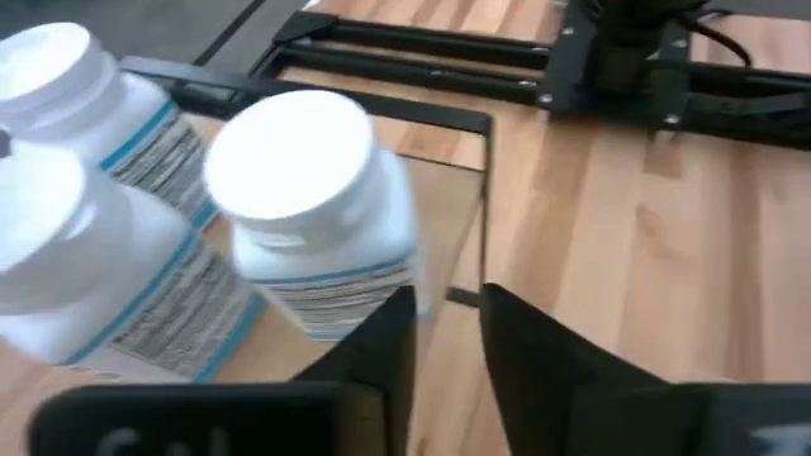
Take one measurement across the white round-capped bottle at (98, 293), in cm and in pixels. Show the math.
True size ≈ 4.7 cm
Endpoints: (61, 364), (151, 197)
Size in the image = √((151 - 61)² + (364 - 197)²) = 190 px
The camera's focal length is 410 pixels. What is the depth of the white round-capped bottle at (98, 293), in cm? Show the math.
Distance = focal length × true size / size in the image = 410 × 4.7 / 190 = 10.1 cm
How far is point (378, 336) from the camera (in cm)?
7.5
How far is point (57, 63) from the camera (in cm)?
12.0
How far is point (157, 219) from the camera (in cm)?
11.0
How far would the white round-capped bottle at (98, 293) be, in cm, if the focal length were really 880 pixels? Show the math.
Distance = focal length × true size / size in the image = 880 × 4.7 / 190 = 21.8 cm
